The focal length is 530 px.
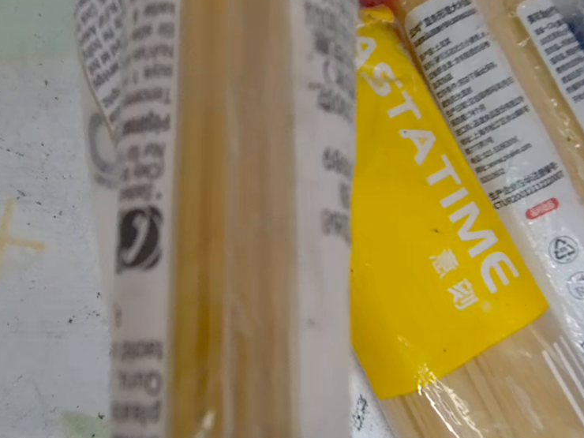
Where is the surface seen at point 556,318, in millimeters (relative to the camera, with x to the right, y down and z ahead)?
(103, 36, 228)

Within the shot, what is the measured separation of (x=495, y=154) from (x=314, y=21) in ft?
0.616

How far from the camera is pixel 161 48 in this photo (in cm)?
6.5

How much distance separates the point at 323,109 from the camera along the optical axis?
0.066 meters

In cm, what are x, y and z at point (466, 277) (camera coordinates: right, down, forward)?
(6.5, 2.0, 21.6)

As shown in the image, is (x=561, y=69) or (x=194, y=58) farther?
(x=561, y=69)

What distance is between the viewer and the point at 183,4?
0.218 feet

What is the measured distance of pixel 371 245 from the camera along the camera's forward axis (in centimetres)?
21.3

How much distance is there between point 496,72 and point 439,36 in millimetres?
28

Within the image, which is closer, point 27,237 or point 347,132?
point 347,132

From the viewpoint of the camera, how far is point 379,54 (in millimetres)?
232

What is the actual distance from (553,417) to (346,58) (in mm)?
189

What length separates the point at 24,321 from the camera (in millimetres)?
197

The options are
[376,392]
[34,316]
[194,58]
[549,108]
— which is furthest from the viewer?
[549,108]

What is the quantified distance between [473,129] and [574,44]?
6.2 centimetres

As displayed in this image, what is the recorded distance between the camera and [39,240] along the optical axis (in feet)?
0.666

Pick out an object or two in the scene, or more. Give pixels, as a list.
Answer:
- clear bag (228,146)

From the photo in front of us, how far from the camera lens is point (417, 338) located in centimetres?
21.1
